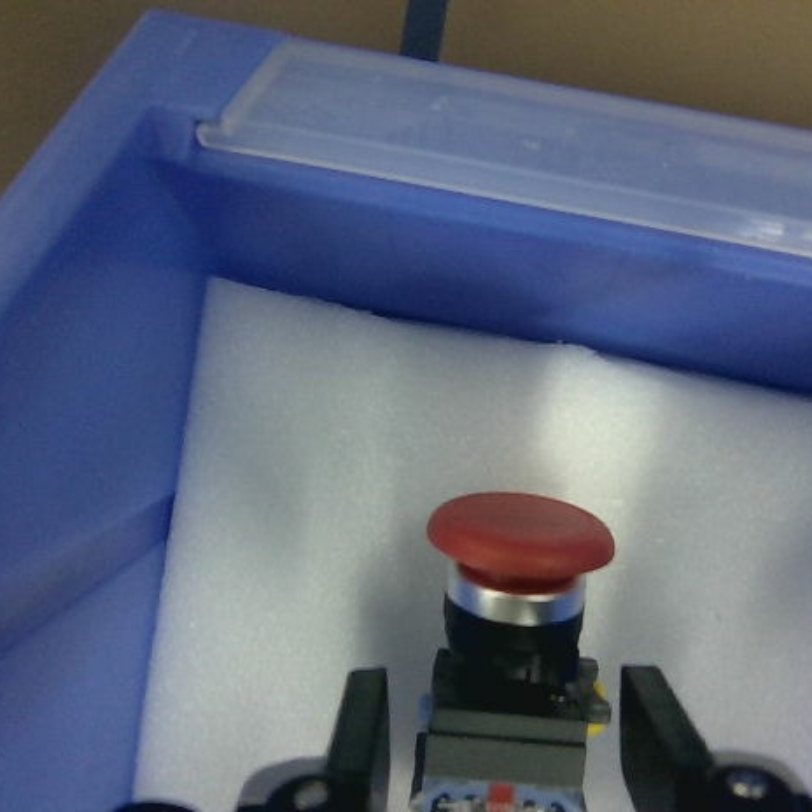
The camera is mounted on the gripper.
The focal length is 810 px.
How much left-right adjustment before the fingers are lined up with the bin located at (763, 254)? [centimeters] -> Looks like 4.6 cm right.
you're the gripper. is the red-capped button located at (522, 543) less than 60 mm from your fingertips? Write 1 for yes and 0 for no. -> 1
